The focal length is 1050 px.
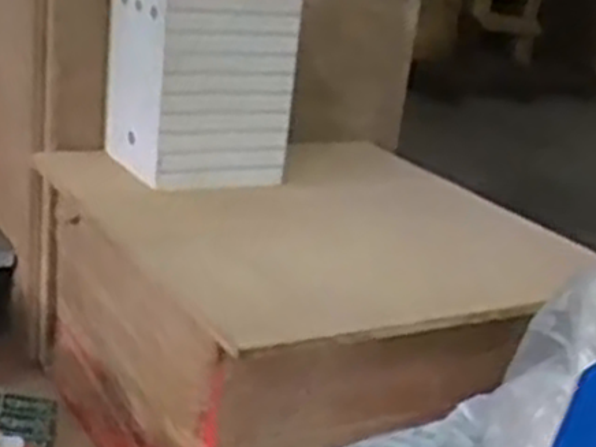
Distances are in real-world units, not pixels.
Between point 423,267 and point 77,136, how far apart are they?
0.314 m

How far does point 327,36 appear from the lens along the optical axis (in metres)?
0.921

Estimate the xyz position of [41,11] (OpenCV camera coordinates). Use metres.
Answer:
(-0.195, -0.161, 0.818)

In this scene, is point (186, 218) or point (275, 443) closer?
point (275, 443)

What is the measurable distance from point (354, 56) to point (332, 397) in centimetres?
38.3

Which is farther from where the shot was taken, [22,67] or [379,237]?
[22,67]

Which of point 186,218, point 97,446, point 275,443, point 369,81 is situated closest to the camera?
point 275,443

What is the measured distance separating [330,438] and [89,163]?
0.963ft

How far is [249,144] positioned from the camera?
31.47 inches

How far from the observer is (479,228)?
770 mm

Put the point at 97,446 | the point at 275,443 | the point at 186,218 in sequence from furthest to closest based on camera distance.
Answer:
the point at 97,446
the point at 186,218
the point at 275,443

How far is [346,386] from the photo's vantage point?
66.0 centimetres

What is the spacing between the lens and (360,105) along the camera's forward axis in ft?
3.149

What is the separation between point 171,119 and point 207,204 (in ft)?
0.219

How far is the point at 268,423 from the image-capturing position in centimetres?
64.1

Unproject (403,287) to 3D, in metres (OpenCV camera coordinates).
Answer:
(0.068, 0.041, 0.675)

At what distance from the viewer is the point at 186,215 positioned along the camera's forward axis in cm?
72.8

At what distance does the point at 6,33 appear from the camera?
90.4cm

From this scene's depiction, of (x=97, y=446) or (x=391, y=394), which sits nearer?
(x=391, y=394)

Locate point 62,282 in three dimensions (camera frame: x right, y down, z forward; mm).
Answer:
(-191, 48, 855)

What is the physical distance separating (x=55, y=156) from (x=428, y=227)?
0.291 meters

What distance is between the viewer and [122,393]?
75.3 cm

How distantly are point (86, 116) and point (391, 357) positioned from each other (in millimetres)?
338
